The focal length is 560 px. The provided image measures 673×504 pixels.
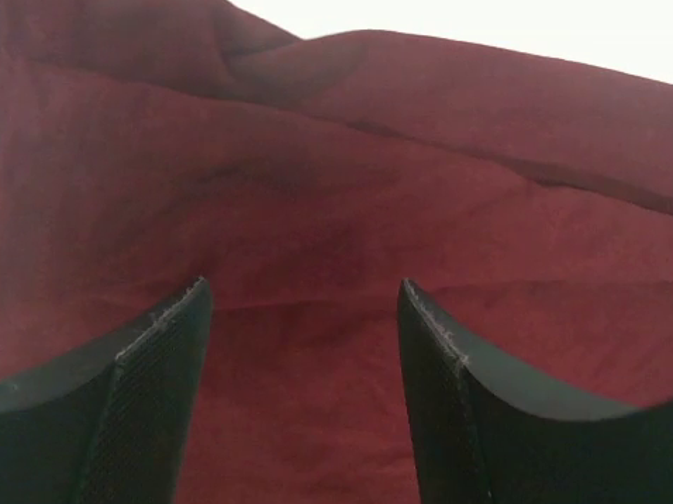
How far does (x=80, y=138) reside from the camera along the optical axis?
153 mm

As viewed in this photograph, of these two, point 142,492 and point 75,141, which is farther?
point 75,141

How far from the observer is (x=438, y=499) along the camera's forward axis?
9.9 centimetres

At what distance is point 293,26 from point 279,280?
0.281ft

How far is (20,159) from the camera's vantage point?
151 millimetres

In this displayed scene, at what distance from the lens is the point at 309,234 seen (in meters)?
0.190

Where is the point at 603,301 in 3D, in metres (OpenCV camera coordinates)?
(0.128, 0.024, 0.269)

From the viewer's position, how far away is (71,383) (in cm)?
7.9

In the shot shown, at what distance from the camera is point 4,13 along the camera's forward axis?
0.139 metres

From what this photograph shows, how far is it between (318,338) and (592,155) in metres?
0.138

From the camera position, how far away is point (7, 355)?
0.168 m

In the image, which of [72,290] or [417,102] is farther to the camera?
[417,102]

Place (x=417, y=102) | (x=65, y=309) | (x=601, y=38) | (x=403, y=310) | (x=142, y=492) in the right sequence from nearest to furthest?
(x=142, y=492) → (x=403, y=310) → (x=65, y=309) → (x=417, y=102) → (x=601, y=38)

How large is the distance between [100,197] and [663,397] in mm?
306

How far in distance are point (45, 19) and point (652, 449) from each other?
0.162m

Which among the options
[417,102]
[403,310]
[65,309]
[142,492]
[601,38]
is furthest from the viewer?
[601,38]

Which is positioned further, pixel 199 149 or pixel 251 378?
pixel 251 378

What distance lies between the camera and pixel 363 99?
184 mm

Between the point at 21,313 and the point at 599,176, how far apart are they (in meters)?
0.227

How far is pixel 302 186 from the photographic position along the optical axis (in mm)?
183

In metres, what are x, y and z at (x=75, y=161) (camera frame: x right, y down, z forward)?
(-0.075, -0.026, 0.154)

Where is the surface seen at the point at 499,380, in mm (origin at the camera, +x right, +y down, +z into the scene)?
(24, 19, 83)

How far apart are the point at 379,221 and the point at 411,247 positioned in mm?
19
